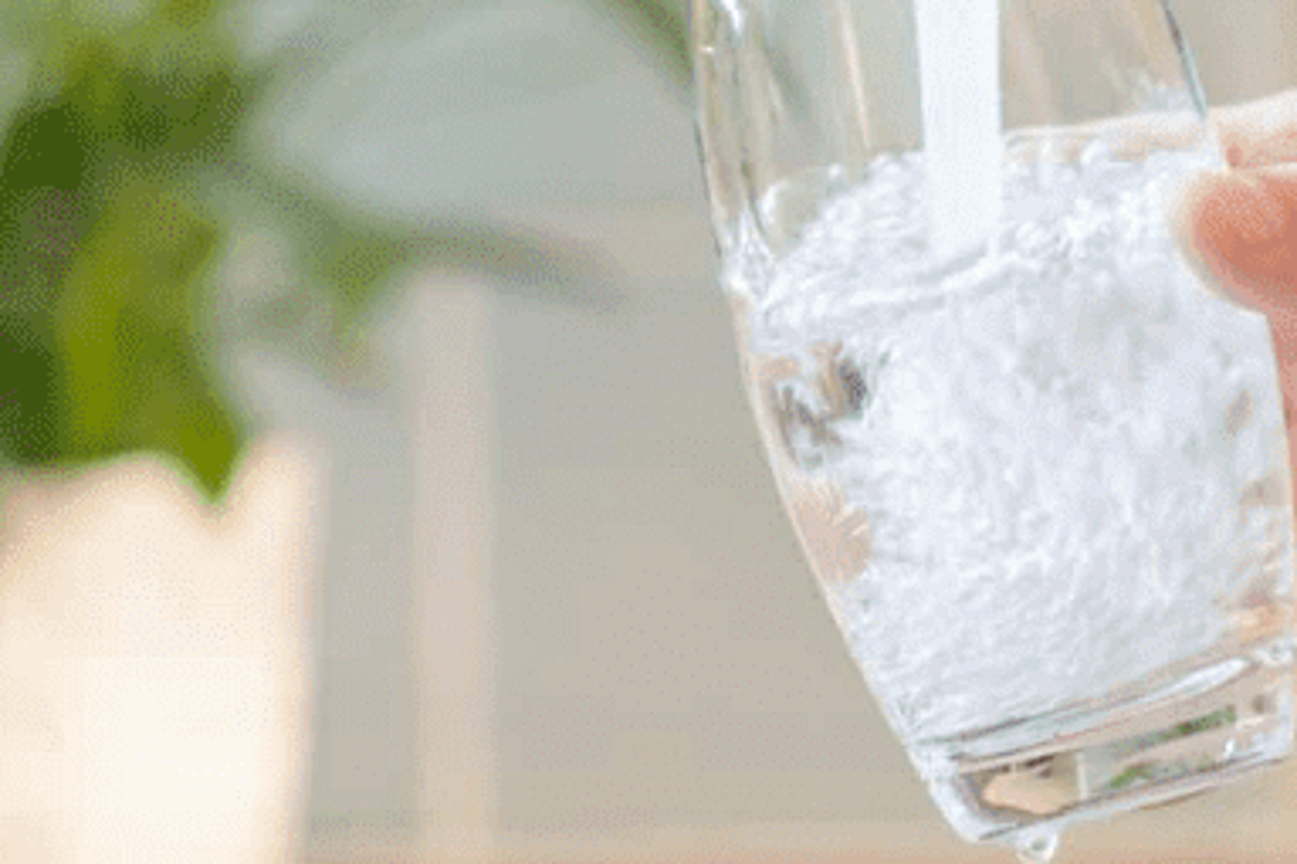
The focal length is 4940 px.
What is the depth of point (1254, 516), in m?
0.620
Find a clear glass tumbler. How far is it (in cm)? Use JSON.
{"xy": [997, 340], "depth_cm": 59.2}
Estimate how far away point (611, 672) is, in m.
1.345
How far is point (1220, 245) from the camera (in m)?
0.609
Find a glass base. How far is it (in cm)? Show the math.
Position in the image: (1119, 747)
Edges: (932, 797), (1295, 696)
Size in pixels = √((1295 - 932)² + (797 - 696)²) = 377 px
True size ≈ 4.7 cm
Depth = focal length · true size / size in pixels = 4940 · 4.7 / 377 = 61.6 cm
